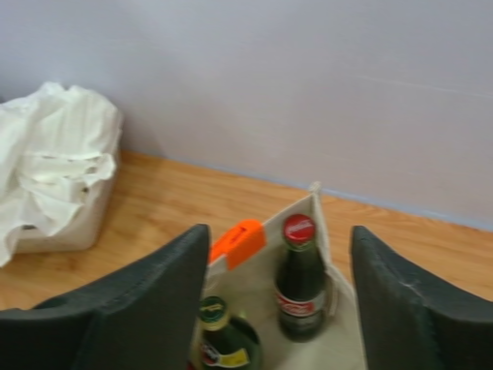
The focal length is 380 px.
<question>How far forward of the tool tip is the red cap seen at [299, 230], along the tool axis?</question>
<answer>10.2 centimeters</answer>
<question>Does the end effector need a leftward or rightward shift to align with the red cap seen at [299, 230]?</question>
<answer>right</answer>
